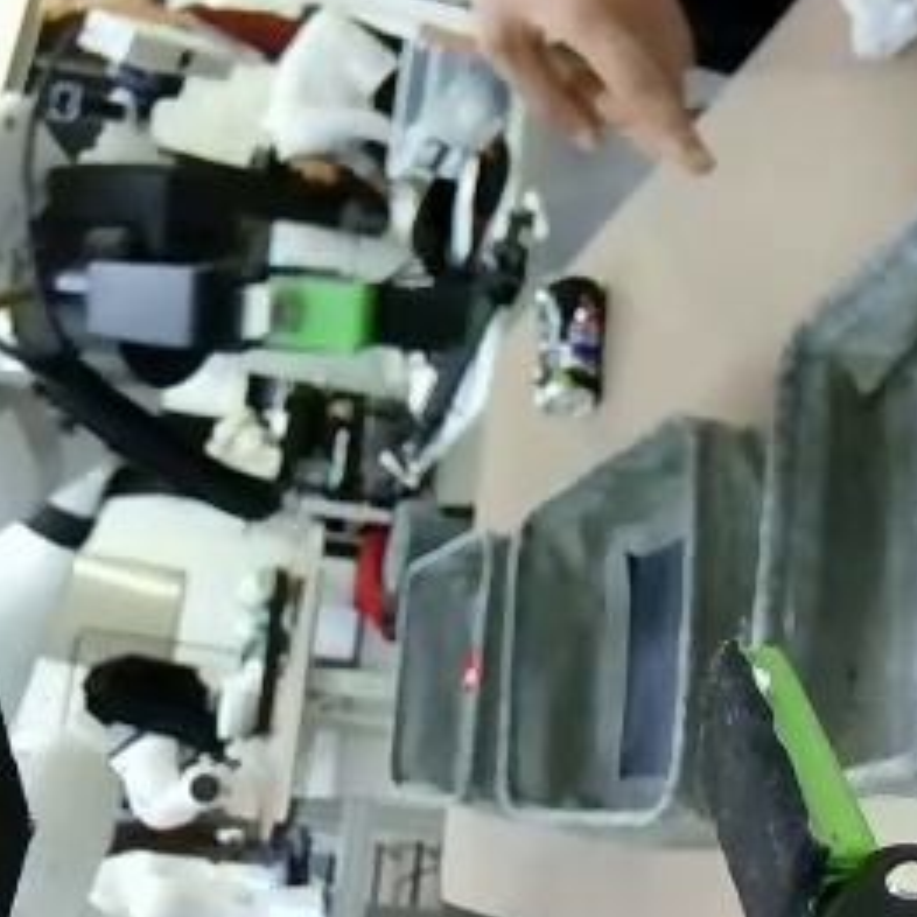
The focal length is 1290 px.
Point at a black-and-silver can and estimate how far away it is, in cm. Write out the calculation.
Position in the image: (572, 306)
Opposite edges: (568, 278), (568, 414)
Size in pixels = 414 - 278 = 136 px
Real size ≈ 11.6 cm
Depth = focal length * real size / size in pixels = 1290 * 11.6 / 136 = 110.0 cm
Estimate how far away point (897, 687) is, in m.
0.52
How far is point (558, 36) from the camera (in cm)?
53.6
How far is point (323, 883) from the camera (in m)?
2.43
